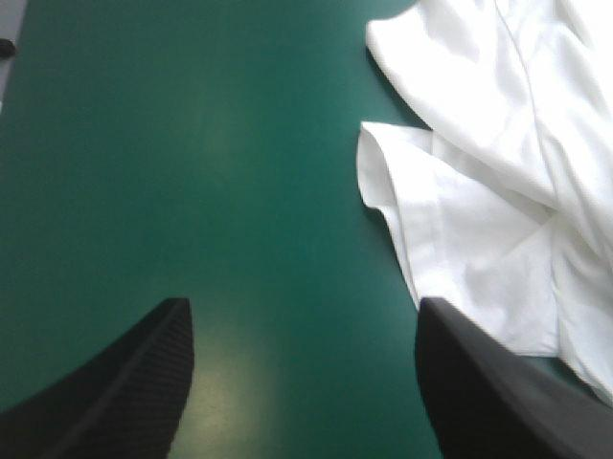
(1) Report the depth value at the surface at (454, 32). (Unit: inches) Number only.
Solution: 13.1
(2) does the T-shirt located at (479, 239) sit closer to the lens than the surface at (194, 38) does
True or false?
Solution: True
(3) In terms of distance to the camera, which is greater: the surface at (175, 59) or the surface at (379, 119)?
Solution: surface at (175, 59)
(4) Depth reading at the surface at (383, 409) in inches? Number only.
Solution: 10.4
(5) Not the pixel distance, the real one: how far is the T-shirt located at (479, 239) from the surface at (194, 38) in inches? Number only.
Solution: 10.3
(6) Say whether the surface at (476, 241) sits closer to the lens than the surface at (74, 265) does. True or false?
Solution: True
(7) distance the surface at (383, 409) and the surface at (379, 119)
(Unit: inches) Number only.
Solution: 7.2
